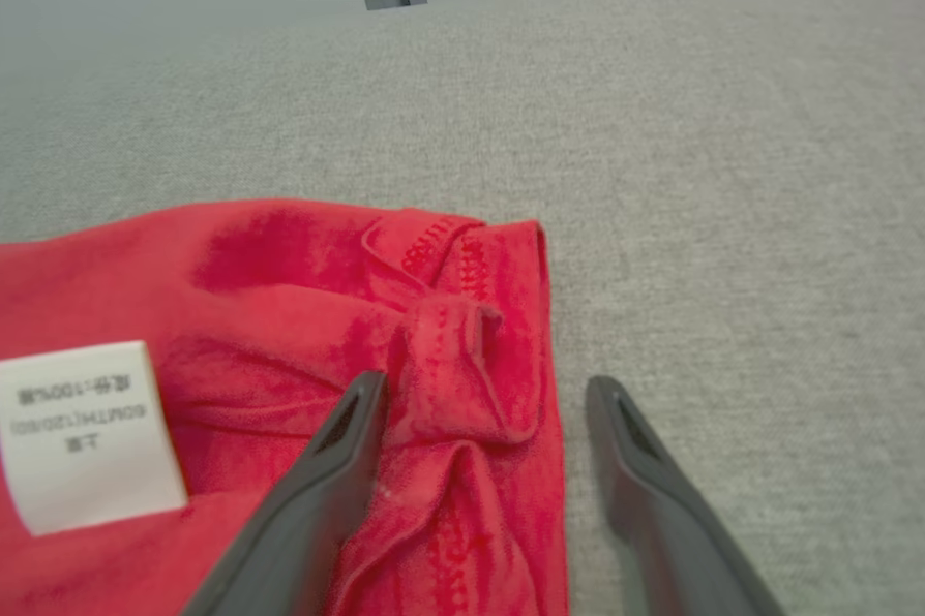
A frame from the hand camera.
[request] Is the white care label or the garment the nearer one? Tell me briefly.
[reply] It looks like the white care label is nearer.
